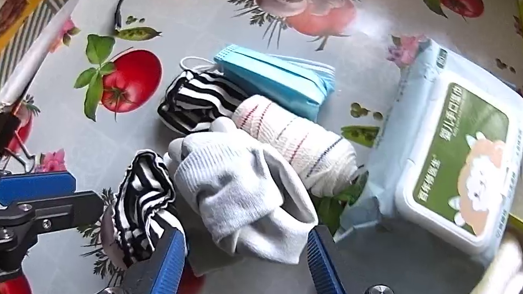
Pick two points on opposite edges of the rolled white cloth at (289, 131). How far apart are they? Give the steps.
Physical span ≈ 8.2 cm
Edges: (251, 97), (349, 184)
Apparent span = sqrt((349 - 251)^2 + (184 - 97)^2) = 131 px
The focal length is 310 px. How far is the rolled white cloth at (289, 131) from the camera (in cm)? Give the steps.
Distance = focal length * physical span / apparent span = 310 * 8.2 / 131 = 19.4 cm
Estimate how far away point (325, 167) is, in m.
0.17
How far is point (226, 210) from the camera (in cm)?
14.7
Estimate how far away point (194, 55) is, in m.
0.26
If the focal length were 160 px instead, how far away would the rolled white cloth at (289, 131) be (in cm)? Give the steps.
Distance = focal length * physical span / apparent span = 160 * 8.2 / 131 = 10.0 cm
